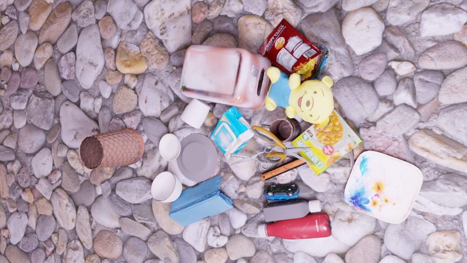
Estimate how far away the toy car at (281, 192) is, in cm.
110.1
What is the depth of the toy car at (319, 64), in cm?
104.5
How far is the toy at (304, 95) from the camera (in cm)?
99.4
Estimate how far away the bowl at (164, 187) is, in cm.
125.1
